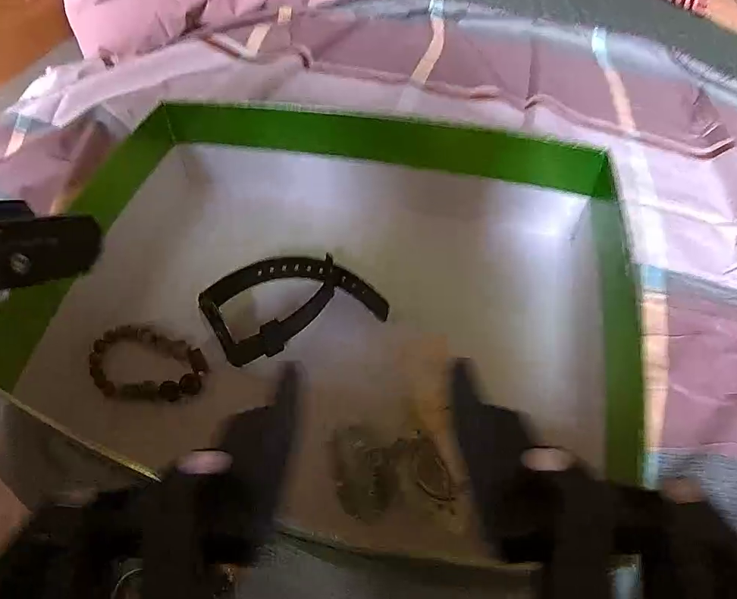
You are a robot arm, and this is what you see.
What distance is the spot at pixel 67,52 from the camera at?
48.6 cm
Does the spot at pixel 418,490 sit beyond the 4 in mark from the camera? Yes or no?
Yes
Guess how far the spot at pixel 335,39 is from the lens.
44.8 cm
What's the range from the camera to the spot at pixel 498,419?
9.6 cm
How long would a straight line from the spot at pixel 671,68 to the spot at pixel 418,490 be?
52.4 cm
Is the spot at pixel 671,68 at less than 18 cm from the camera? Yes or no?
No
